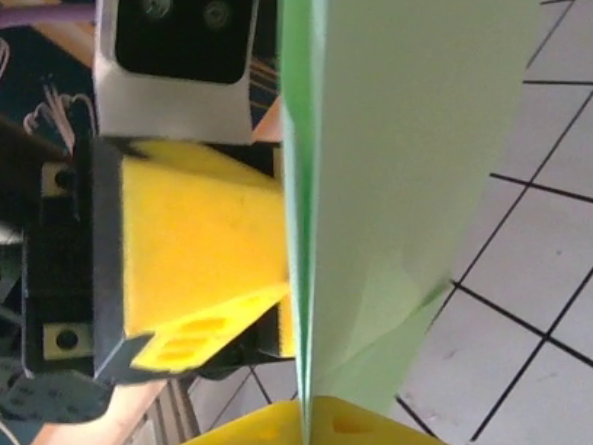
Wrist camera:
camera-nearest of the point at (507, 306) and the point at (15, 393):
point at (15, 393)
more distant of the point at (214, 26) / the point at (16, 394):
point at (16, 394)
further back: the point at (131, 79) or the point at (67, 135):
point at (67, 135)
